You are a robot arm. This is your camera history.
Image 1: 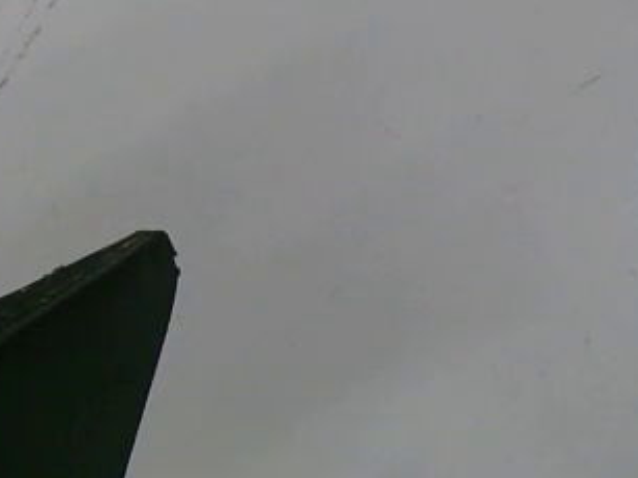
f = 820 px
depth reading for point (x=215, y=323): 0.41 m
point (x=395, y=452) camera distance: 0.36 m
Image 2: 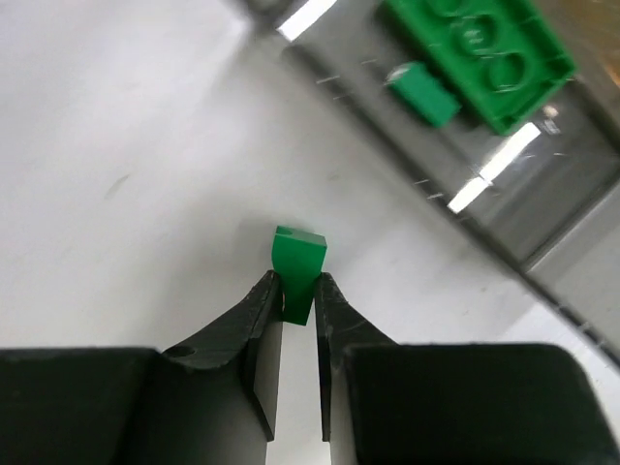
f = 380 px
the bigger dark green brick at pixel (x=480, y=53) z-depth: 0.12 m
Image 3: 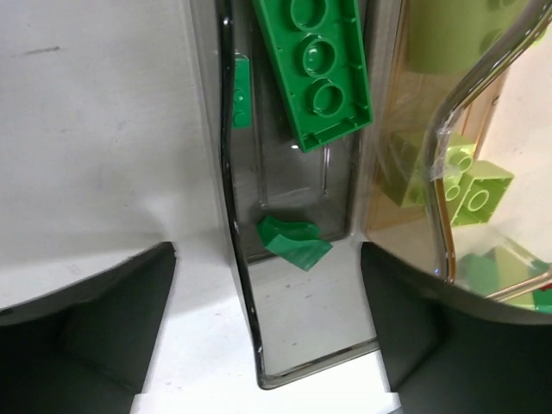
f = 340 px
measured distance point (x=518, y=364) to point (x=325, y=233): 0.13 m
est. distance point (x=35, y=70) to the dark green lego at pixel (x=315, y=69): 0.09 m
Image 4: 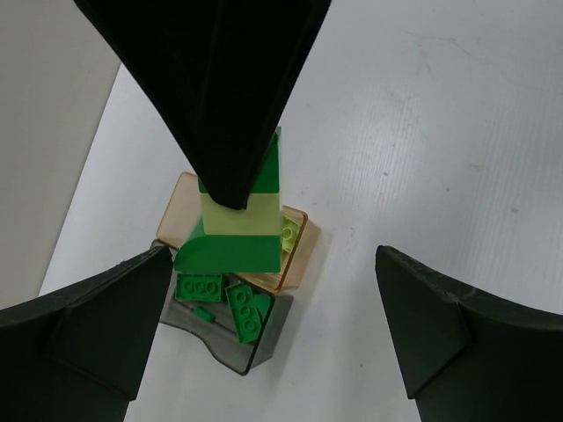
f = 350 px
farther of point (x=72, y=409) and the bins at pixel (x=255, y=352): the bins at pixel (x=255, y=352)
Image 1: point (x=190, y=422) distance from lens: 0.40 m
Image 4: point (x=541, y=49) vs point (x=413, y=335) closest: point (x=413, y=335)
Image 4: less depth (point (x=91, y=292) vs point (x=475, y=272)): point (x=91, y=292)
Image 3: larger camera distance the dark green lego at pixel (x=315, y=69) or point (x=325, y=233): point (x=325, y=233)
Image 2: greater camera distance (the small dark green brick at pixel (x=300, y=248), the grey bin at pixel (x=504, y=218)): the grey bin
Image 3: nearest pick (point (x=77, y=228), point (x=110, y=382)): point (x=110, y=382)
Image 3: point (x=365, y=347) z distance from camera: 0.28 m
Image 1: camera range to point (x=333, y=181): 0.40 m
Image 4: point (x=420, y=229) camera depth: 0.34 m
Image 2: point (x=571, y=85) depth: 0.14 m
